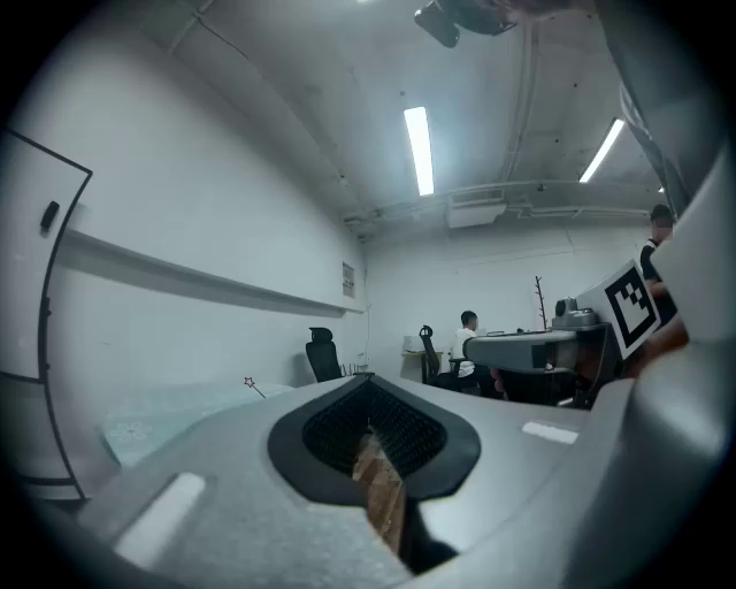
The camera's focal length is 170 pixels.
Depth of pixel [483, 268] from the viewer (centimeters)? 291.1cm
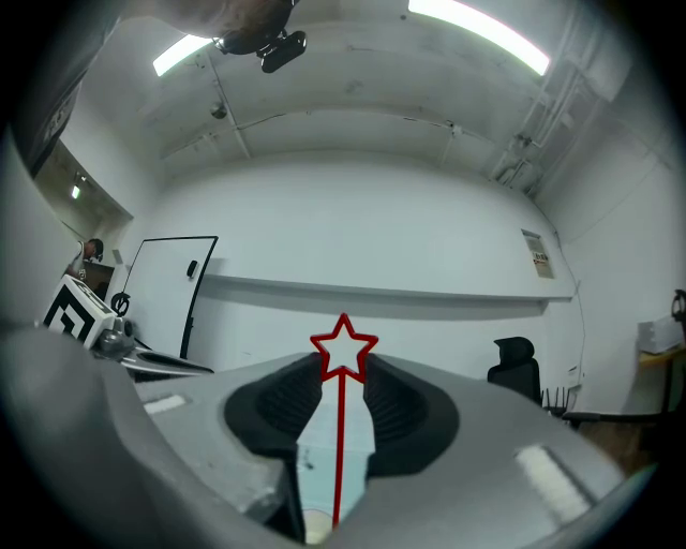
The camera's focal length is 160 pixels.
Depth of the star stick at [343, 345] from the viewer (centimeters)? 100.9cm
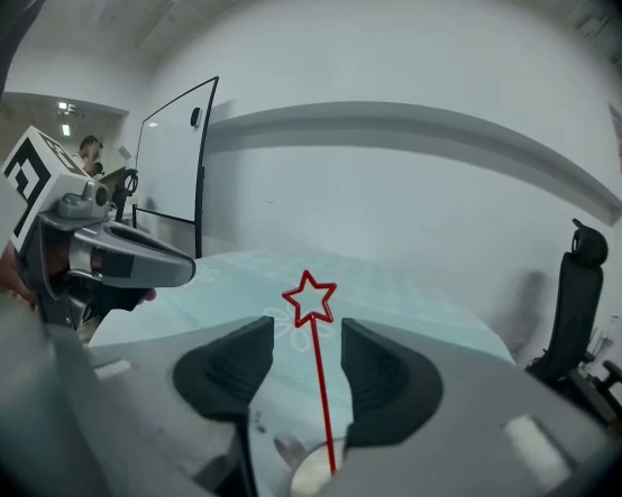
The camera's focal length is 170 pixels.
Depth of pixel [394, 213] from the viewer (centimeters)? 79.0cm
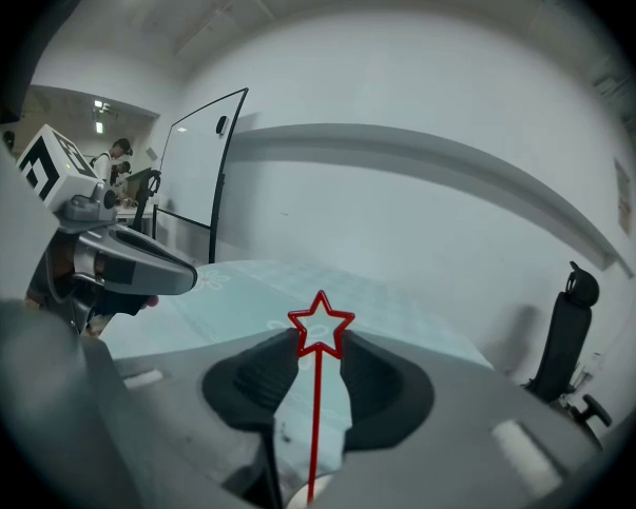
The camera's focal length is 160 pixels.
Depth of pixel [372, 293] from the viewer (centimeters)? 65.6cm
